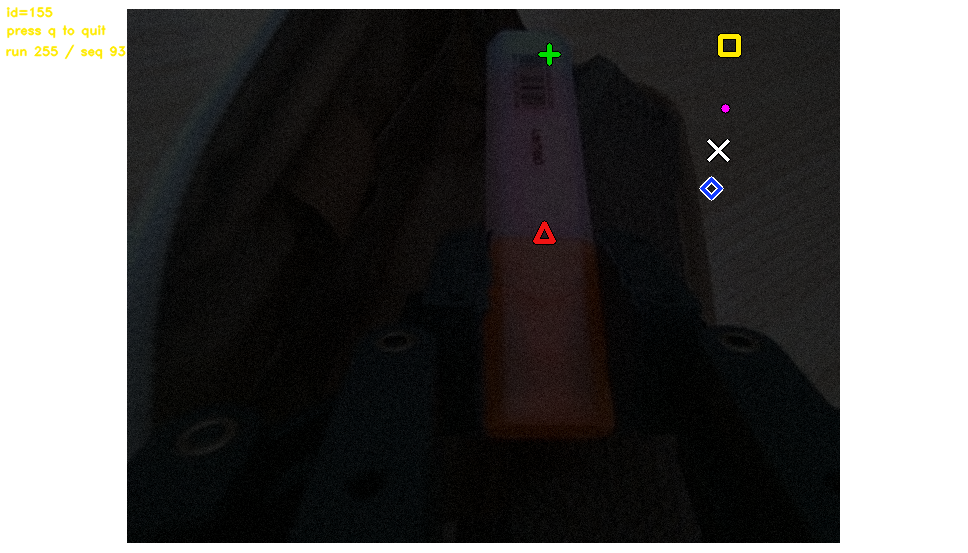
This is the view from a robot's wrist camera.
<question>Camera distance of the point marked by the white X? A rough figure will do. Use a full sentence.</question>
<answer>The point marked by the white X appears at a camera distance of 255 mm.</answer>
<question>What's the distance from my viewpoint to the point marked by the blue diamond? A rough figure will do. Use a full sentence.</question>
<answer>In this image, the depth of the point marked by the blue diamond is roughly 237 mm.</answer>
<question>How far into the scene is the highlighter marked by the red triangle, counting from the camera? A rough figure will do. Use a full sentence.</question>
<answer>From the lens, the highlighter marked by the red triangle is about 95 mm away.</answer>
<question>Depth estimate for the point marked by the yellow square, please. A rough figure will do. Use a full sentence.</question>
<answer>The depth at the point marked by the yellow square is 325 mm.</answer>
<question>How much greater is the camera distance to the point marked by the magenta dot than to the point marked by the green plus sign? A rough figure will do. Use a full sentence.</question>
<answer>Behind the point marked by the green plus sign, at a greater camera distance, sits the point marked by the magenta dot, by 154 mm.</answer>
